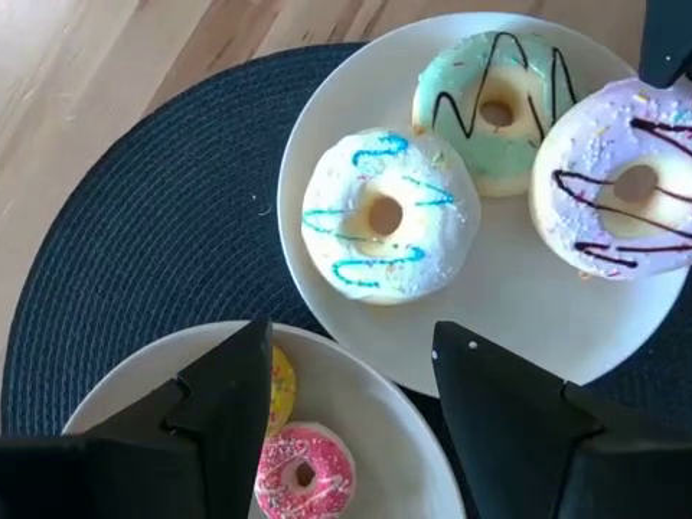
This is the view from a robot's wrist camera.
The spot at (41, 366) has a depth from the camera of 25.0 centimetres.
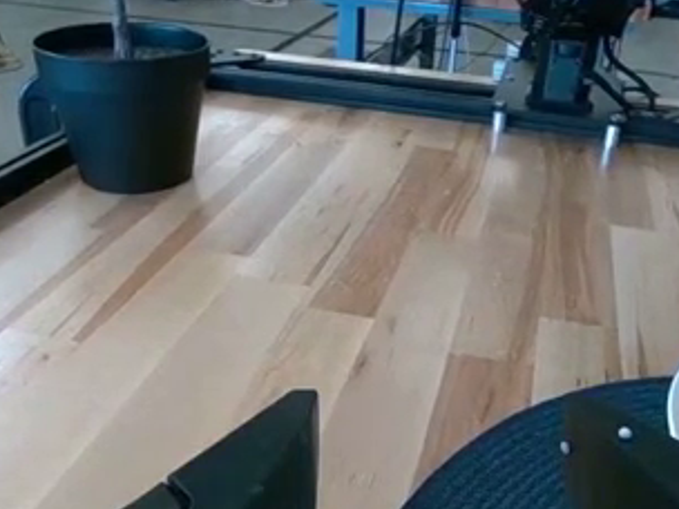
The spot at (646, 420) has a depth from the camera of 31.9 centimetres.
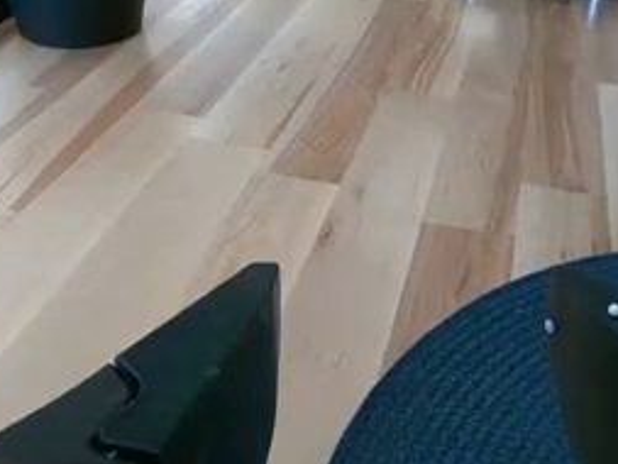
The spot at (335, 304) has a depth from the camera of 32.9 centimetres.
